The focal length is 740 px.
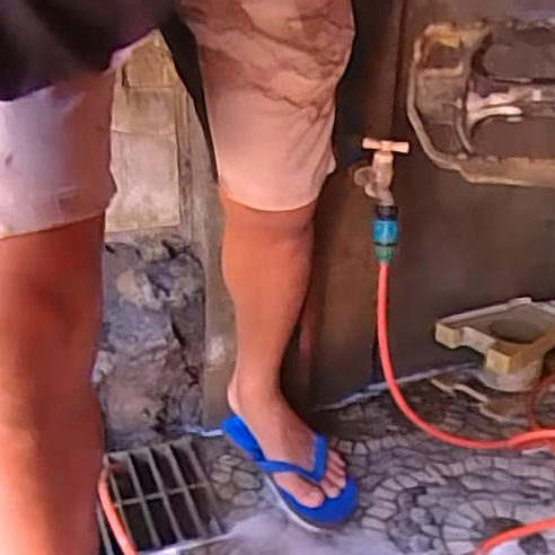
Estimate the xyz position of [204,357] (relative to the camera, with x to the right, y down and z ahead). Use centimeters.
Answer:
(-11.0, 12.1, 113.2)

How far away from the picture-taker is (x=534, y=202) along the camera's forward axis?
1399mm

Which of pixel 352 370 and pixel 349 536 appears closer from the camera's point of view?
pixel 349 536

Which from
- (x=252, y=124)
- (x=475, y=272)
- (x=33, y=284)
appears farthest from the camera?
(x=475, y=272)

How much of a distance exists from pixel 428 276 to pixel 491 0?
464 millimetres

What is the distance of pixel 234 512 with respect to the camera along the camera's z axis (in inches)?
39.89

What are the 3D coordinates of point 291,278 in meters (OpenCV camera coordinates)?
(0.017, 0.001, 0.900)

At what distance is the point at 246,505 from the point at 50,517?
1.704ft

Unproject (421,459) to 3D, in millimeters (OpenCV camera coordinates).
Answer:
(218, 276, 1131)

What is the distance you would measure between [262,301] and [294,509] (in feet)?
0.979

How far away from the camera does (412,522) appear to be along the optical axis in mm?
1003

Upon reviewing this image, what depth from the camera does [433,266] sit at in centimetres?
131.4

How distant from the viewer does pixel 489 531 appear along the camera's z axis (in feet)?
3.263

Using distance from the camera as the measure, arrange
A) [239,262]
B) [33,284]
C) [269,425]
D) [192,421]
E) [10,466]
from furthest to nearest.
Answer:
[192,421] → [269,425] → [239,262] → [10,466] → [33,284]

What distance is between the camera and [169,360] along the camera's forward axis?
1.079 metres

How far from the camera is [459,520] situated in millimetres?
1010

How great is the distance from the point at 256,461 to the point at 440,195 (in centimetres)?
56.1

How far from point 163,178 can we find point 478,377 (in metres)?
0.682

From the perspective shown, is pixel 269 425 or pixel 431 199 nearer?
pixel 269 425

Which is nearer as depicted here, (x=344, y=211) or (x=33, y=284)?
(x=33, y=284)

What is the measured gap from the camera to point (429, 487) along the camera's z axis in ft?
3.529

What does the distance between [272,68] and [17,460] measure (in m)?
0.394

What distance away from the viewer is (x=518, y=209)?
1.387 metres
